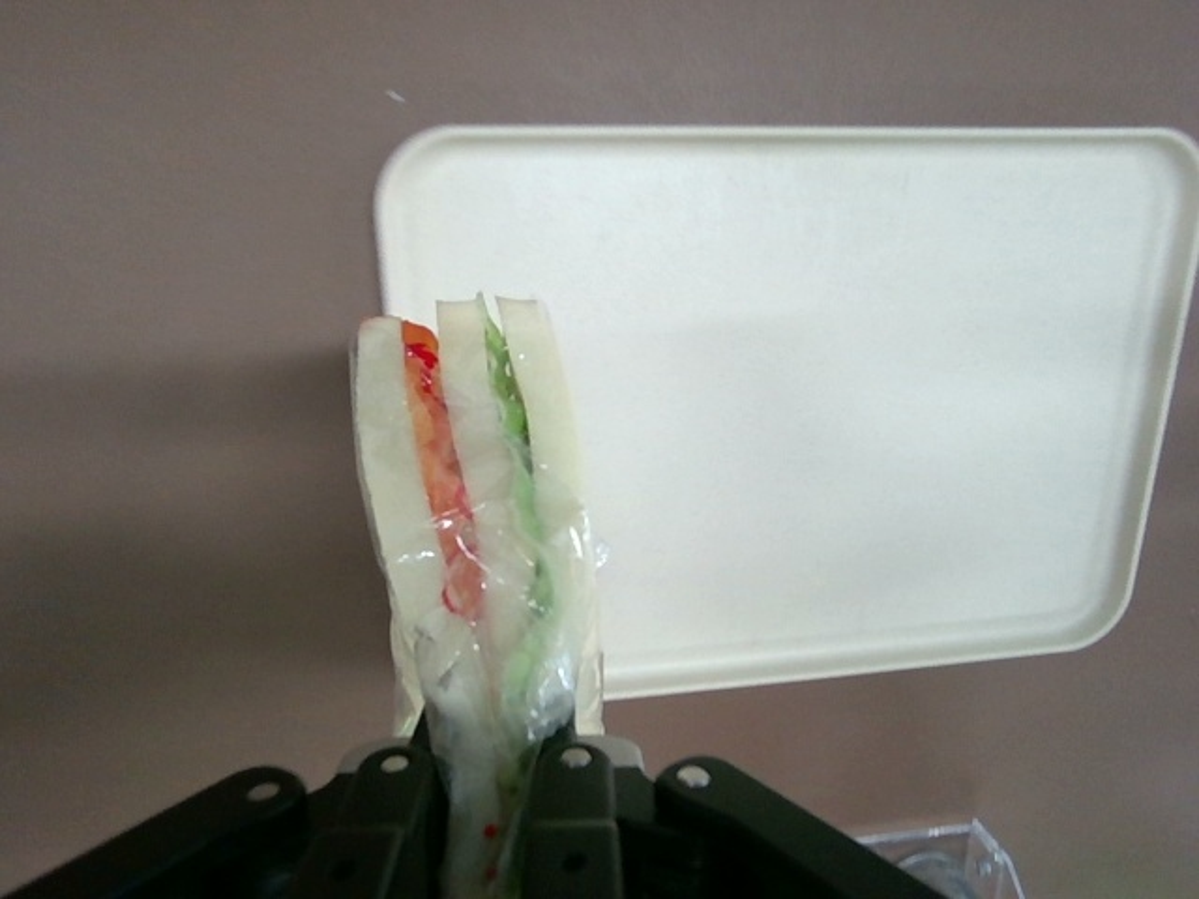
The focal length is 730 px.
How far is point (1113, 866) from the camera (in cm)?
45.7
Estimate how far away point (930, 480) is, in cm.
36.8
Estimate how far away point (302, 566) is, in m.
0.34
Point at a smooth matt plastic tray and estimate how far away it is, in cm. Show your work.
Location: (872, 360)
Edges: (787, 130), (787, 678)
Size in pixels = 678 - 130 = 548 px
Real size: about 27.0 cm
Distance = focal length * real size / size in pixels = 730 * 27.0 / 548 = 36.0 cm
